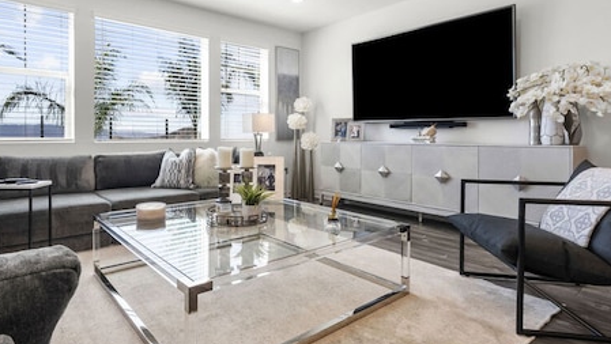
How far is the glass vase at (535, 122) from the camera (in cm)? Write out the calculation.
Opposite edges: (535, 104), (534, 145)
Physical size: about 34.4 cm
Apparent size = sqrt((535 - 534)^2 + (145 - 104)^2) = 41 px
Focal length: about 360 px
Depth = focal length * physical size / apparent size = 360 * 34.4 / 41 = 302.0 cm
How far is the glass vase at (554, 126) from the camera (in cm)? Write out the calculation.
Opposite edges: (548, 102), (547, 145)
Physical size: about 34.3 cm
Apparent size = sqrt((548 - 547)^2 + (145 - 102)^2) = 43 px
Depth = focal length * physical size / apparent size = 360 * 34.3 / 43 = 287.2 cm
